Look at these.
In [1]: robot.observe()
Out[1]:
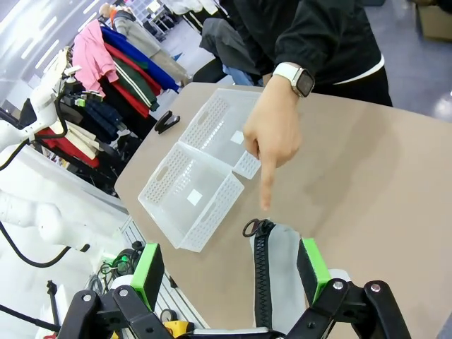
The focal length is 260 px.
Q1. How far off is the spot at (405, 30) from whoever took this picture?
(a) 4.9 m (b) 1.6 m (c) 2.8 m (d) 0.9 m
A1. (b)

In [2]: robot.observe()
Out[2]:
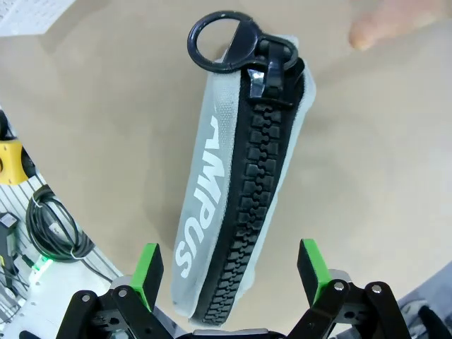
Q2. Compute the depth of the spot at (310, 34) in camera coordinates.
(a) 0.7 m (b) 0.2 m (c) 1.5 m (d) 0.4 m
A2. (b)

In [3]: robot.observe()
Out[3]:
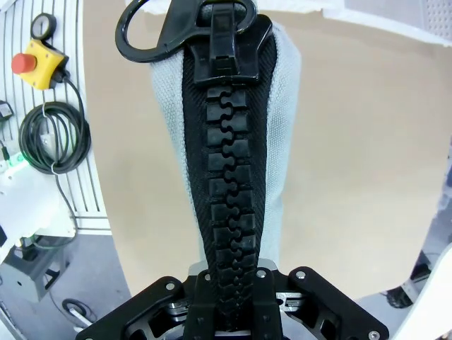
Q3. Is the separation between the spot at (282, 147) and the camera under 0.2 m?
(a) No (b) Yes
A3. (b)

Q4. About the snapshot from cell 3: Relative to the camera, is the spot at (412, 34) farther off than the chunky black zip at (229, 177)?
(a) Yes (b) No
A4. (a)

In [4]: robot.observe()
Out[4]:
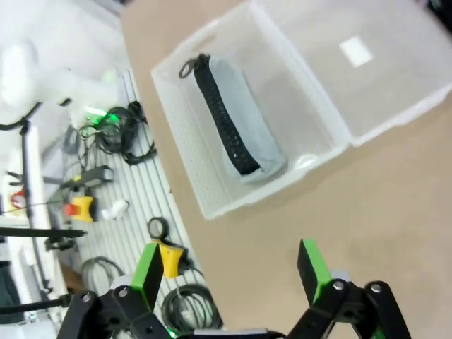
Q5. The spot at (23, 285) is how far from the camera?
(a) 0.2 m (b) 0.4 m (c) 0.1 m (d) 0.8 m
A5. (d)

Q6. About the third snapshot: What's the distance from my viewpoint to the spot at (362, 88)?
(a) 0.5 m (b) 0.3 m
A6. (b)

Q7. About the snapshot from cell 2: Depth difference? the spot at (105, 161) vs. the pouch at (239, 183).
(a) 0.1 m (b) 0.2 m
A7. (a)

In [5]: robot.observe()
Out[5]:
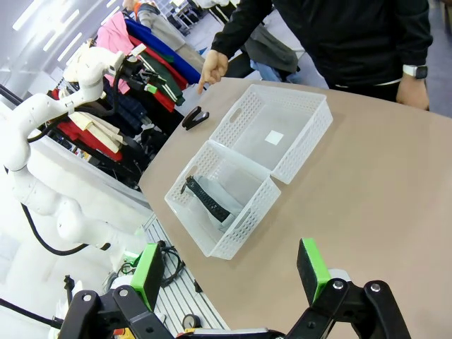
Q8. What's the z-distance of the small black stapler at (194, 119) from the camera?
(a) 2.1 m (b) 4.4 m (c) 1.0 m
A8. (c)

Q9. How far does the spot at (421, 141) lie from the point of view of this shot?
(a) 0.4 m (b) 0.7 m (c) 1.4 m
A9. (a)

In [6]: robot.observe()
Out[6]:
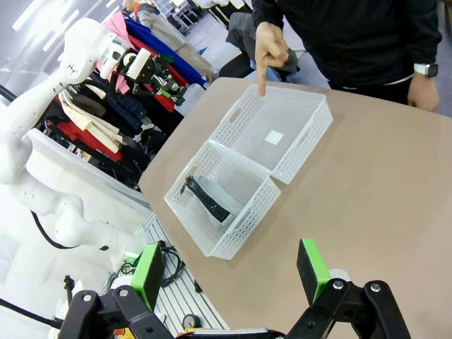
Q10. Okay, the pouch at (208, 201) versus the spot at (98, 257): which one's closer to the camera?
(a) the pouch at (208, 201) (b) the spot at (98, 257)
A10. (a)

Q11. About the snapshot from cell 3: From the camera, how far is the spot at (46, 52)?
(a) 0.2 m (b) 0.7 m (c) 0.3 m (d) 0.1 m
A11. (c)

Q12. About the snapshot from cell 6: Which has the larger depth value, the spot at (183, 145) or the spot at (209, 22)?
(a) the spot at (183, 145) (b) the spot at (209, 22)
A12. (b)

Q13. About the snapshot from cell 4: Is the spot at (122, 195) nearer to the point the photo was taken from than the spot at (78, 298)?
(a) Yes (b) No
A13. (b)

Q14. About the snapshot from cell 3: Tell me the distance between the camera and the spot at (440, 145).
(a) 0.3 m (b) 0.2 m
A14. (a)

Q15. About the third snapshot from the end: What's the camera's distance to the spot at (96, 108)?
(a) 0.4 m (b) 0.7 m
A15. (b)

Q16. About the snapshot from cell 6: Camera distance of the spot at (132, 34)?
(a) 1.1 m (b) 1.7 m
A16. (b)

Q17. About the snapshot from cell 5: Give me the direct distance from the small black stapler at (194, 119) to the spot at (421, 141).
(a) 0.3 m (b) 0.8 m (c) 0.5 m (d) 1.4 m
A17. (b)

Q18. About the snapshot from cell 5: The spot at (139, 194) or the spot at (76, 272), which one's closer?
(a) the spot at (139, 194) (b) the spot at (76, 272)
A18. (b)

